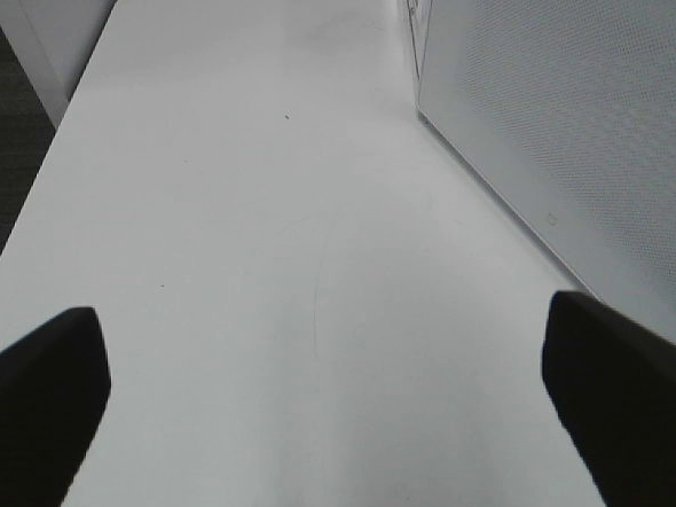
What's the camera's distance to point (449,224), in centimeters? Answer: Maybe 46.0 cm.
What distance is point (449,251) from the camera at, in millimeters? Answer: Roughly 443 mm.
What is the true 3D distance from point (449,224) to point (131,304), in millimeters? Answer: Roughly 253 mm in a straight line.
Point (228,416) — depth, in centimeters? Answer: 36.5 cm or so.
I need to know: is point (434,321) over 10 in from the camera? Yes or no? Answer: Yes
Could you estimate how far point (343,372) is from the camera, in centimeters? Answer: It's about 38.3 cm away.
